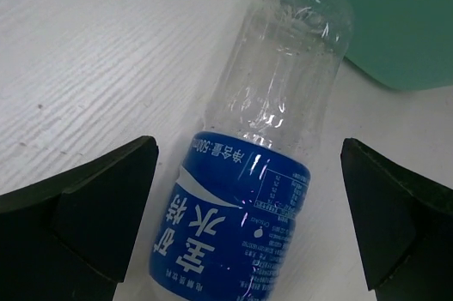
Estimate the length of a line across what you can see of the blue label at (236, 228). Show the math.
Physical size ≈ 5.8 cm
Edge pixels: (168, 204), (288, 246)
Size in pixels = √((288 − 168)² + (246 − 204)²) = 127 px
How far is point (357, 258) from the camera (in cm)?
22.8
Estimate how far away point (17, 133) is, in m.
0.166
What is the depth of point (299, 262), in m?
0.212
